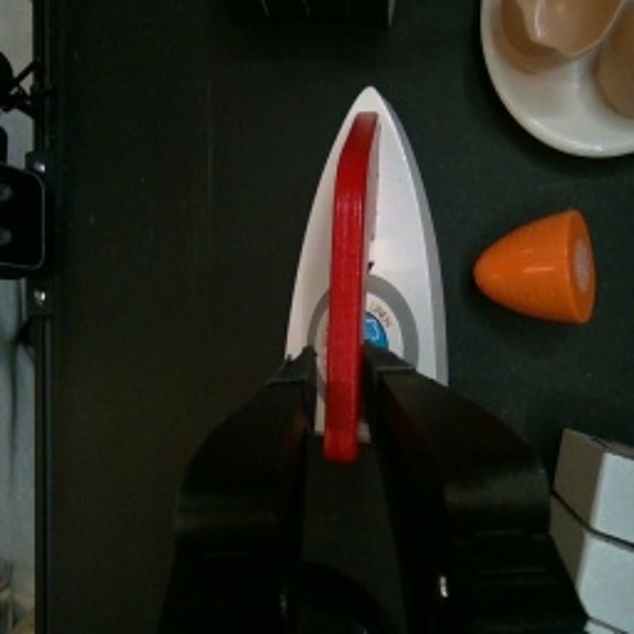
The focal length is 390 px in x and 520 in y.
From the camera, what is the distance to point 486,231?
18.8 centimetres

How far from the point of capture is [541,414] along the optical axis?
7.05 inches

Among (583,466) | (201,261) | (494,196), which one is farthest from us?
(201,261)

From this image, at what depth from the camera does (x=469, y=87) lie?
0.192 metres

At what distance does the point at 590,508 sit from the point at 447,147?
5.21 inches

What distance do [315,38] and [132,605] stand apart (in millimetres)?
262

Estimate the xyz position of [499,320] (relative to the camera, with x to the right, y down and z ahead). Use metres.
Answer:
(0.086, 0.002, 0.184)

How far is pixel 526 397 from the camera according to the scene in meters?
0.181

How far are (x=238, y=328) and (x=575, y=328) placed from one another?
166 millimetres

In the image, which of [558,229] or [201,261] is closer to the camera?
[558,229]

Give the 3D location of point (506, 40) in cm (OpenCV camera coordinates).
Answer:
(8.5, -9.4, 17.5)

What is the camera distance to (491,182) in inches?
7.39

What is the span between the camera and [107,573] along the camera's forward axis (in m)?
0.228

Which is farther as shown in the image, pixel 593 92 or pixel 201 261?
pixel 201 261

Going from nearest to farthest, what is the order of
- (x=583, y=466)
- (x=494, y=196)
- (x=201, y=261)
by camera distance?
1. (x=583, y=466)
2. (x=494, y=196)
3. (x=201, y=261)

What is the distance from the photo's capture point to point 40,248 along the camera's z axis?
227 millimetres

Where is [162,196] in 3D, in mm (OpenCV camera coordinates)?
(-92, -52, 227)

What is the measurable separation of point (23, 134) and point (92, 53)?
0.194 ft

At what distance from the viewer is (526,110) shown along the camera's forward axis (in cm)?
17.8

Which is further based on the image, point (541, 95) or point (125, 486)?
point (125, 486)

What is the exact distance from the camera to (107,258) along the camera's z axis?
23.4 cm

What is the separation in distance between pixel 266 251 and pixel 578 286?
0.146m

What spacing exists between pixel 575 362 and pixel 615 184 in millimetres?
64
